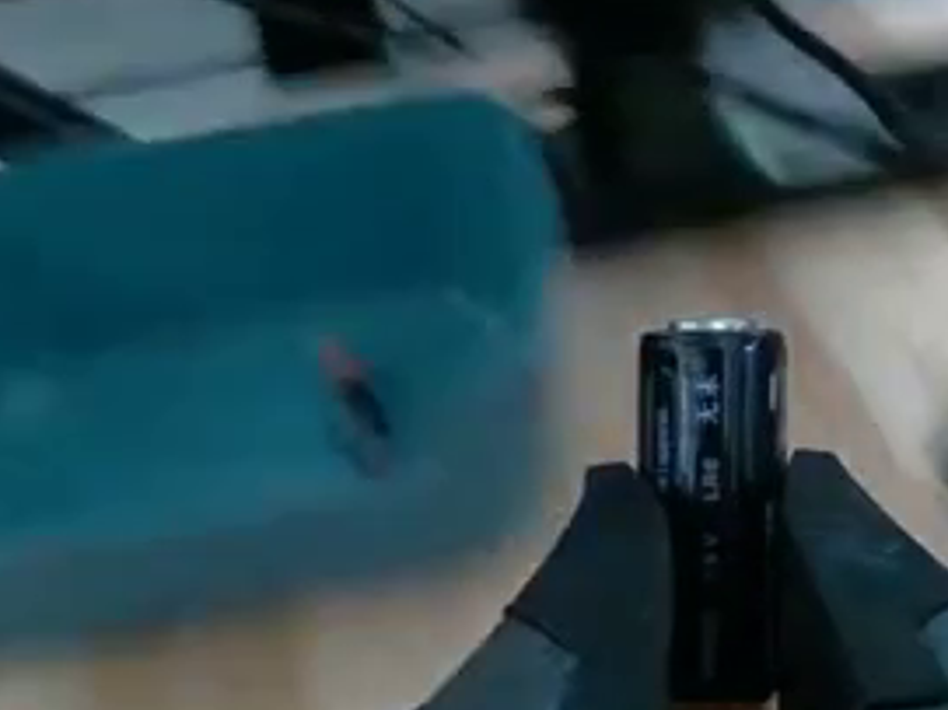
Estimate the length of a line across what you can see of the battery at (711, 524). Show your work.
Actual size ≈ 3.2 cm
Edges: (711, 320), (711, 701)
Apparent size = 701 − 320 = 381 px
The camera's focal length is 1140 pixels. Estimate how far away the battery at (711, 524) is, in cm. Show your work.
Distance = focal length × actual size ÷ apparent size = 1140 × 3.2 ÷ 381 = 9.6 cm
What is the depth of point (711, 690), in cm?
8.8
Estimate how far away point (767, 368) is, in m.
0.099
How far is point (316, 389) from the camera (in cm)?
36.3
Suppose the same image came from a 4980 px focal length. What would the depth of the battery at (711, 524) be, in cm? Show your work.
Distance = focal length × actual size ÷ apparent size = 4980 × 3.2 ÷ 381 = 41.8 cm
